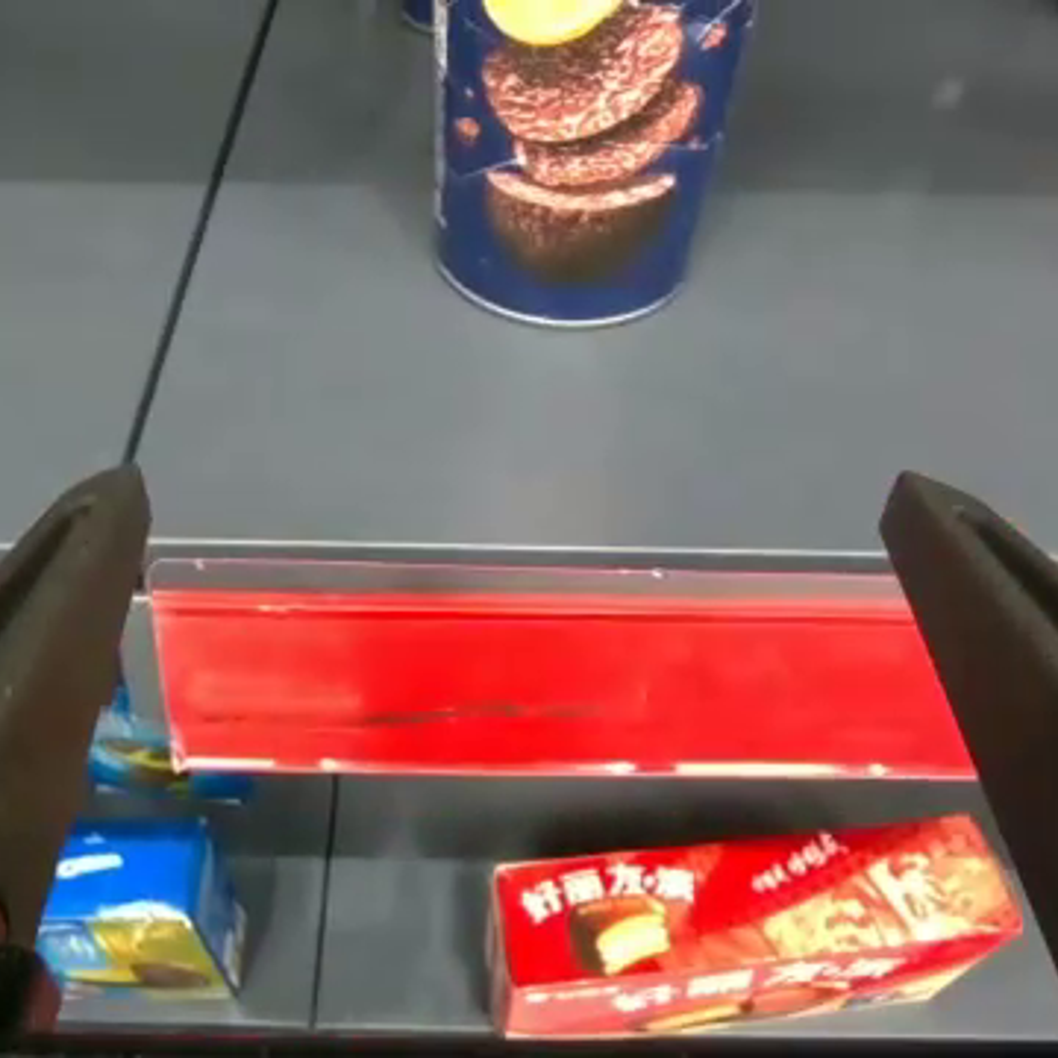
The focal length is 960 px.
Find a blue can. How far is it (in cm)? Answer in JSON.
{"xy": [586, 86], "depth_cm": 19.0}
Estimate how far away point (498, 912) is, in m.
0.437
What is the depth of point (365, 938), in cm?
53.4
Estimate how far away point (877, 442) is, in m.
0.206
